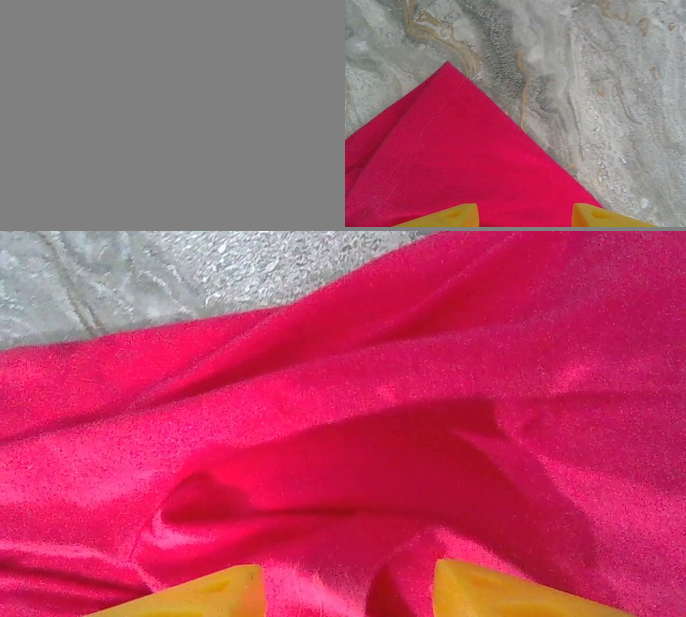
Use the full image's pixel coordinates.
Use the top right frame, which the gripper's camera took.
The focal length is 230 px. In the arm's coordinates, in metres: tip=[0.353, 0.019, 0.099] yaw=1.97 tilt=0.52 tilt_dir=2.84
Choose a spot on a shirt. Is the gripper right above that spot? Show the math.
Shirt: at (448, 165)
Where the gripper would land: (489, 175)
Offset right in the picture ≈ -0.026 m
Offset up in the picture ≈ 0.010 m
Picture right, in the arm's axes = (cos(yaw), sin(yaw)) = (cos(1.97), sin(1.97)) = (-0.389, 0.921)
Picture up, in the arm's axes = (-sin(yaw), cos(yaw)) = (-0.921, -0.389)
Move = offset right · picture right + offset up · picture up = -0.026 · (-0.389, 0.921) + 0.010 · (-0.921, -0.389) = (0.001, -0.028) m
Target = tip + move = (0.353, 0.019) + (0.001, -0.028) = (0.354, -0.009) m
Distance to move = √(0.001² + (-0.028)²) = 0.028 m
Lined up (within 0.02 m)? 0.028 ≥ 0.02, so no
